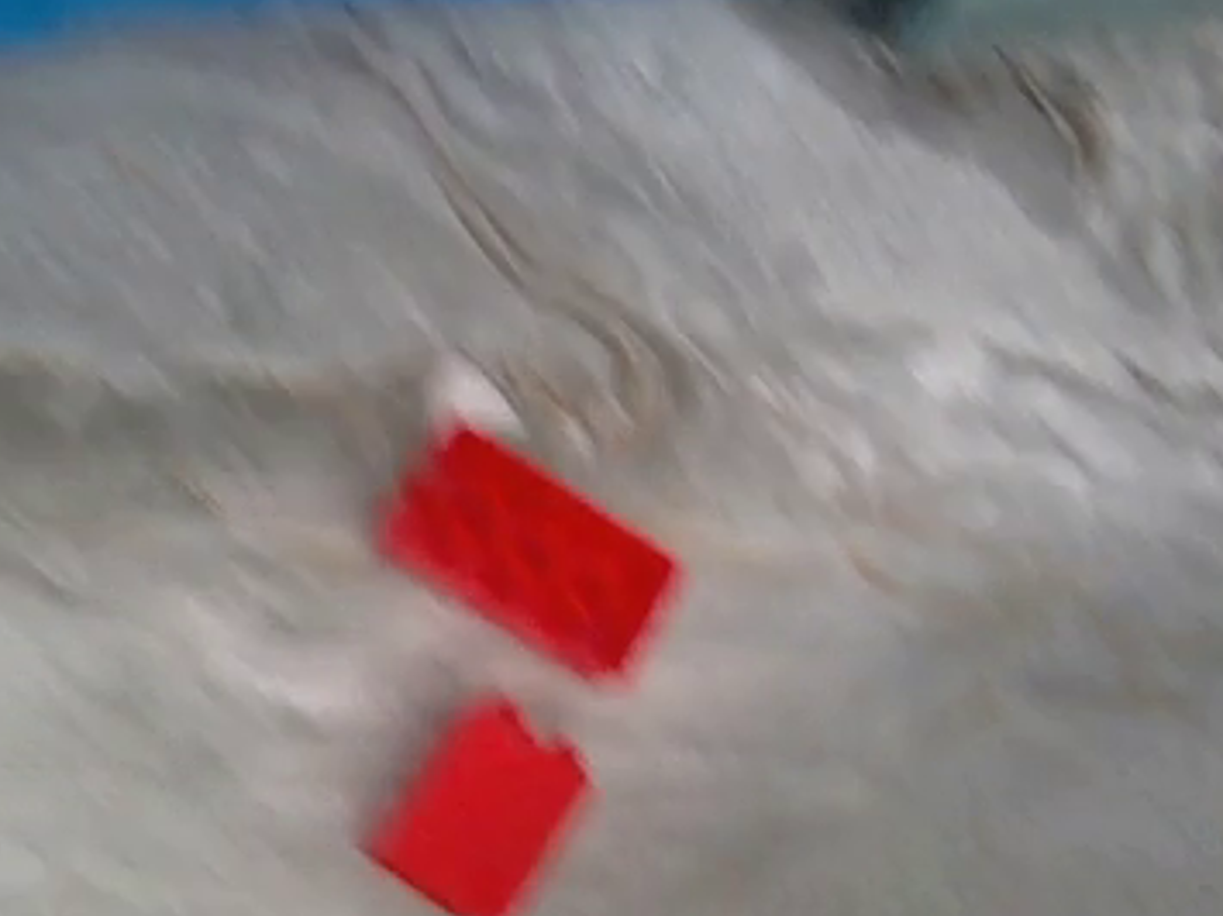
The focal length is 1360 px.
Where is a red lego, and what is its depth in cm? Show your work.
Pixel: (490, 804)
Endpoints: (428, 895), (540, 741)
Span in pixels = √((540 - 428)² + (895 - 741)²) = 190 px
Physical span ≈ 3.9 cm
Depth = focal length × physical span / span in pixels = 1360 × 3.9 / 190 = 27.9 cm
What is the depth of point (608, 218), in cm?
33.9
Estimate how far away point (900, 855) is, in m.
0.34
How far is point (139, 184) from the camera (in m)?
0.31
